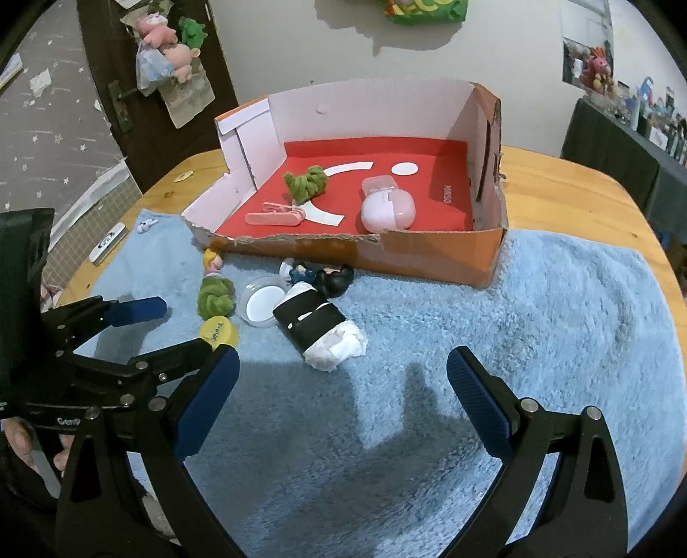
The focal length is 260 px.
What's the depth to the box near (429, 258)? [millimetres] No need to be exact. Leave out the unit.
160
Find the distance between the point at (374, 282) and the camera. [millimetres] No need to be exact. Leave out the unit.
192
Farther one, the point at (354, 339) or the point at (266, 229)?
point at (266, 229)
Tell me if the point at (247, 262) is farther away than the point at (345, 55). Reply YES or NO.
NO
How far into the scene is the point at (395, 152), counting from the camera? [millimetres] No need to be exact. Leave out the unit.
317
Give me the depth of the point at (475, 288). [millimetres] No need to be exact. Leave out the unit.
171
